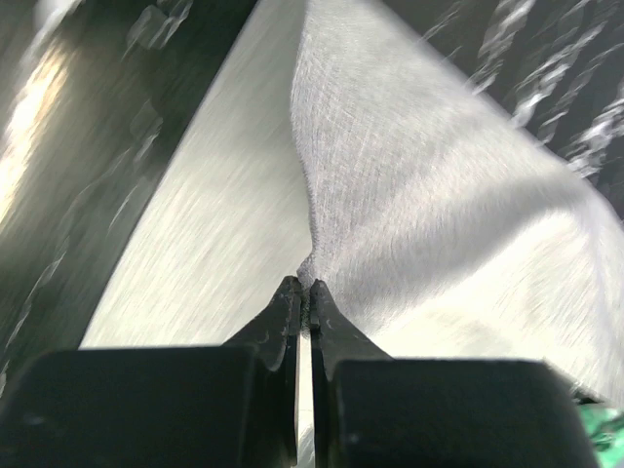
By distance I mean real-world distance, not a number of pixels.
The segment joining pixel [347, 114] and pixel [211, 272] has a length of 0.136 meters.
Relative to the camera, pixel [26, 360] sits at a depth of 0.231 meters.
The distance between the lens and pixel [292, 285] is 0.130 meters.
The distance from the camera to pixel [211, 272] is 0.255 meters.
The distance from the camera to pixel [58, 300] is 0.224 meters.
